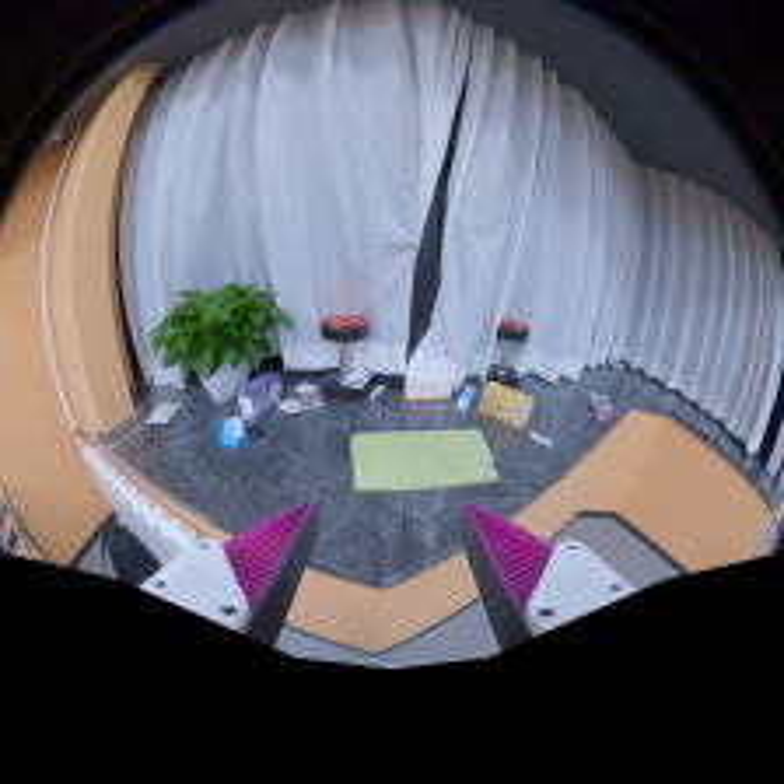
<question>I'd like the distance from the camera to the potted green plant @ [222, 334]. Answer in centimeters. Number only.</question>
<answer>78.8</answer>
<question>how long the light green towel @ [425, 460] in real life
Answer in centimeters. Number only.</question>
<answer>37.0</answer>
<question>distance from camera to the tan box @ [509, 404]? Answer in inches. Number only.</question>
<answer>37.7</answer>
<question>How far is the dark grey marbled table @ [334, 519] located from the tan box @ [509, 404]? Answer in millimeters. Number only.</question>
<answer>660</answer>
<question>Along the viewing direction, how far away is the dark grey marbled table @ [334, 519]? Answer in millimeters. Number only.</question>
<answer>604</answer>
